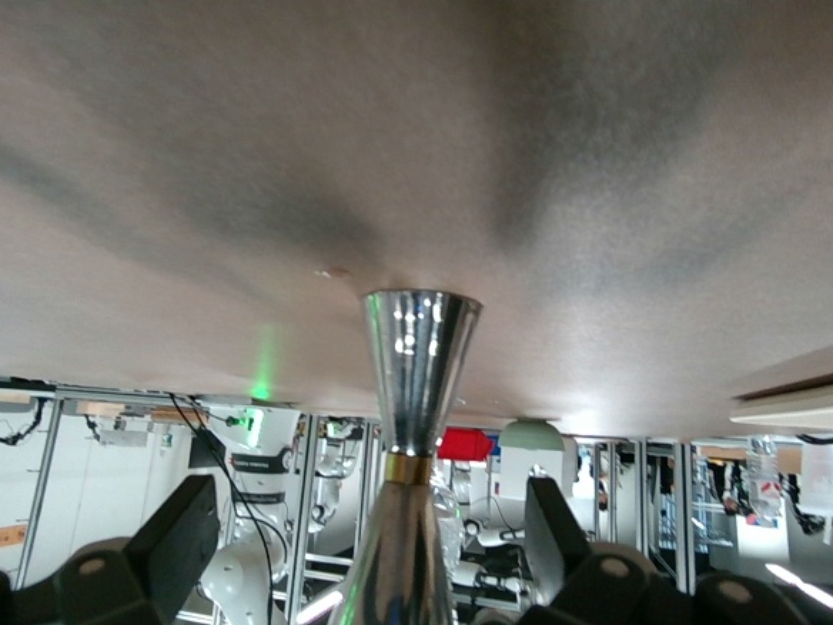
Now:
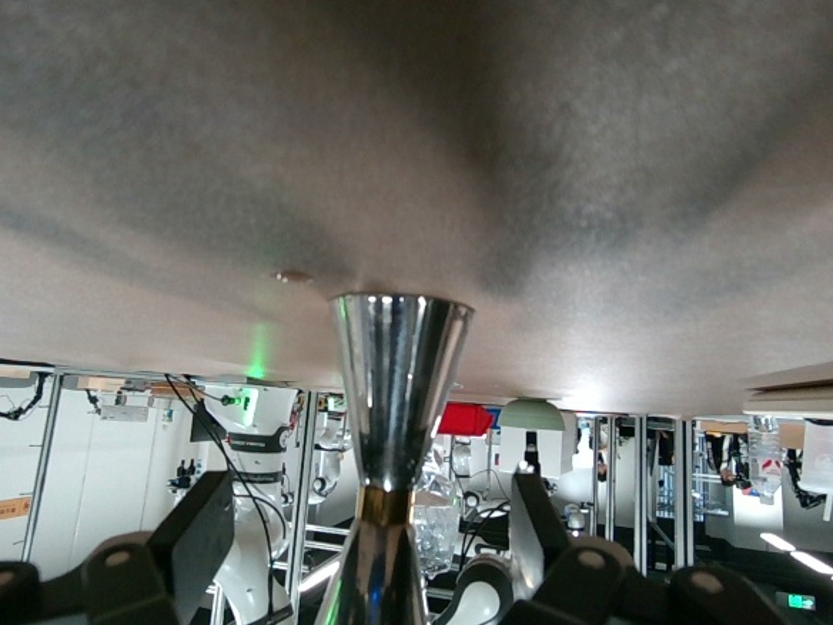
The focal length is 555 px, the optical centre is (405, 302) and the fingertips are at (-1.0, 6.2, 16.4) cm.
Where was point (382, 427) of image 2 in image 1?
[406, 401]
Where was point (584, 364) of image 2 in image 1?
[580, 370]
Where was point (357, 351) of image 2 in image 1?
[383, 340]
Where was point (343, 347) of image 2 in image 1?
[370, 337]
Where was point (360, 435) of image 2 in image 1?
[386, 410]
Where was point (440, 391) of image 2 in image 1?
[454, 375]
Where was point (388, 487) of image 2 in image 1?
[411, 453]
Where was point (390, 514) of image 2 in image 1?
[413, 475]
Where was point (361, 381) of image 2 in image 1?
[388, 363]
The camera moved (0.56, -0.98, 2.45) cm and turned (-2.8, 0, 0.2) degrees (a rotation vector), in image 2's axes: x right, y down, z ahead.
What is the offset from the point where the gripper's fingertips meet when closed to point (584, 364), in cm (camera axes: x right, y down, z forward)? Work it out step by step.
In image 1: (580, 370)
Lens distortion: small
With the camera's turn undone = (580, 370) rotated by (2.8, 0, -0.2) degrees = (579, 342)
Parallax in y = 342 − 364 = -22 px
Pixels from centre = 342 − 302 = 40 px
Depth = (focal length × move down − pixels from centre × move ahead) / parallax = (555 × (-0.98) − 40 × 2.45) / (-22) = (-543.9 − 98) / (-22) = -641.9 / (-22) = 29.2 cm
Right of the camera = (x − centre x) × depth / focal length = (584 − 405) × 29.2 / 555 = 9.4 cm
Down from the camera = (y − centre y) × depth / focal length = (364 − 302) × 29.2 / 555 = 3.3 cm
From the fingertips = (right, down, depth) − fingertips = (9.4, 3.3, 29.2) − (-1.0, 6.2, 16.4) = (10.4, -2.9, 12.8) cm
Between the fingers? no
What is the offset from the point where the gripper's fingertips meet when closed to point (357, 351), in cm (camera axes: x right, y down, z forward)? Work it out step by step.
In image 1: (383, 340)
Lens distortion: small
With the camera's turn undone = (383, 340) rotated by (2.8, 0, -0.2) degrees = (383, 313)
Parallax in y = 313 − 351 = -38 px
Pixels from centre = 313 − 302 = 11 px
Depth = (focal length × move down − pixels from centre × move ahead) / parallax = (555 × (-0.98) − 11 × 2.45) / (-38) = (-543.9 − 26.95) / (-38) = -570.85 / (-38) = 15.0 cm
Right of the camera = (x − centre x) × depth / focal length = (357 − 405) × 15.0 / 555 = -1.3 cm
Down from the camera = (y − centre y) × depth / focal length = (351 − 302) × 15.0 / 555 = 1.3 cm
From the fingertips = (right, down, depth) − fingertips = (-1.3, 1.3, 15.0) − (-1.0, 6.2, 16.4) = (-0.3, -4.9, -1.4) cm
Between the fingers? no
